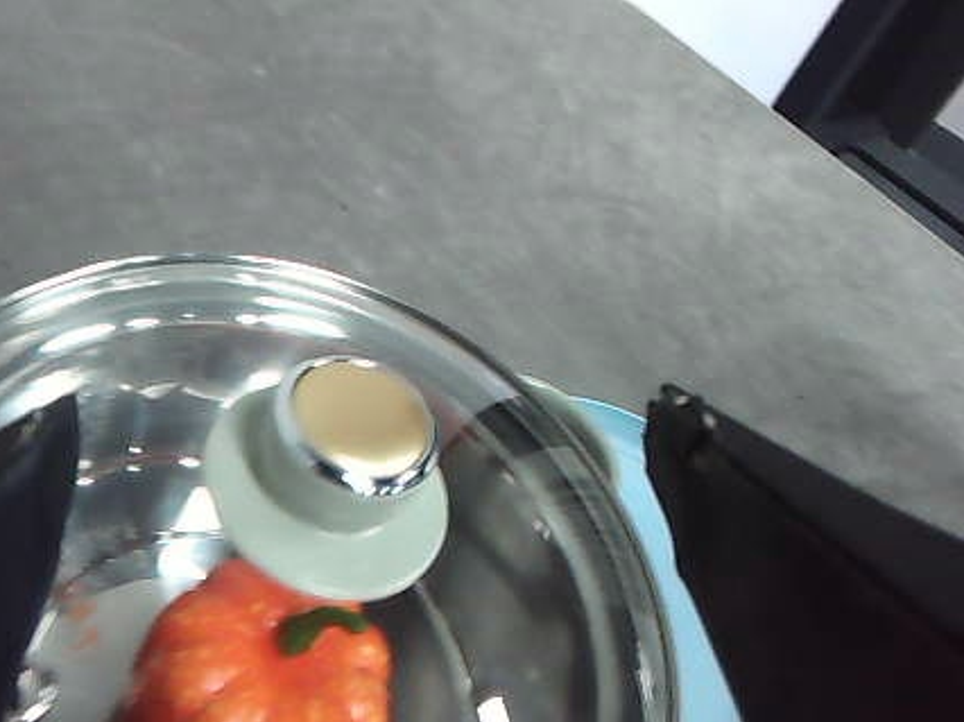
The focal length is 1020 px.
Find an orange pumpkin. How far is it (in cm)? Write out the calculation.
Pixel: (256, 677)
Opposite edges: (136, 658), (392, 658)
Size in the image = 392 - 136 = 256 px
Real size ≈ 7.8 cm
Distance from the camera = focal length · real size / size in the image = 1020 · 7.8 / 256 = 31.1 cm
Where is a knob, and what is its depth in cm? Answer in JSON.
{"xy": [351, 453], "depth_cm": 26.2}
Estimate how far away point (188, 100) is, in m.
0.720
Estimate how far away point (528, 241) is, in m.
0.729
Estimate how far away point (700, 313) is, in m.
0.730
